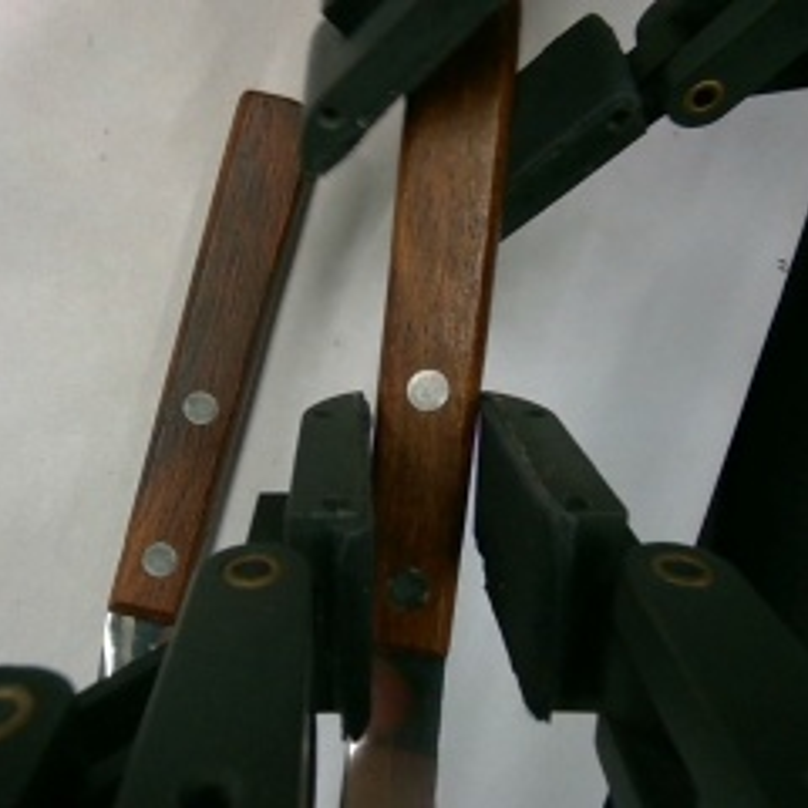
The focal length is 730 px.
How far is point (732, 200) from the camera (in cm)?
16.8
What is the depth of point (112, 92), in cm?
14.0
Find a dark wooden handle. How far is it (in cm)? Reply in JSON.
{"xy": [260, 186], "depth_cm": 13.6}
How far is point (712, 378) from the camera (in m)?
0.163
